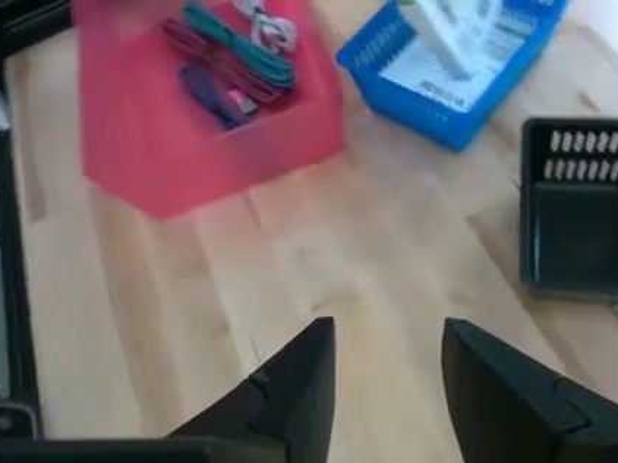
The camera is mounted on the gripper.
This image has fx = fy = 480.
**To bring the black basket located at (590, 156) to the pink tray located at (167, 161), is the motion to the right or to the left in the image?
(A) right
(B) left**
(B) left

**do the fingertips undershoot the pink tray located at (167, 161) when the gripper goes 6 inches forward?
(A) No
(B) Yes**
(B) Yes

